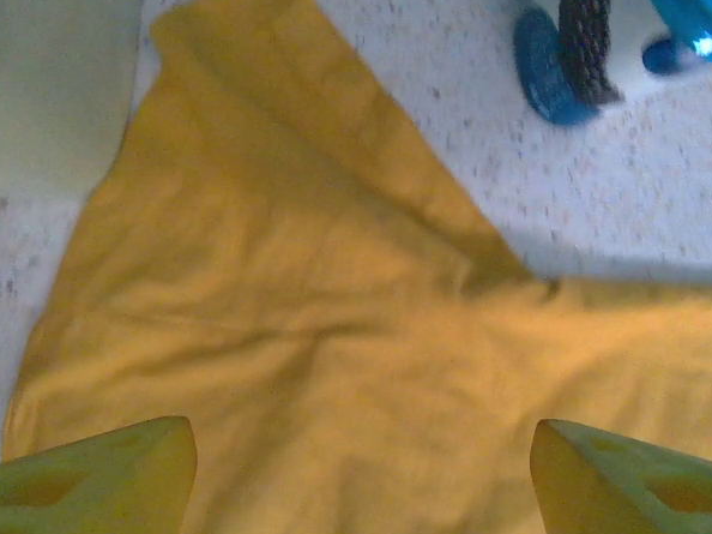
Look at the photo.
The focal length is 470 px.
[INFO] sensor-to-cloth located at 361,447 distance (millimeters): 187
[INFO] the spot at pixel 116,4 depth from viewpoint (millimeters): 175
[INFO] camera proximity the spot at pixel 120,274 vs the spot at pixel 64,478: spot at pixel 64,478
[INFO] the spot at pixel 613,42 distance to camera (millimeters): 147
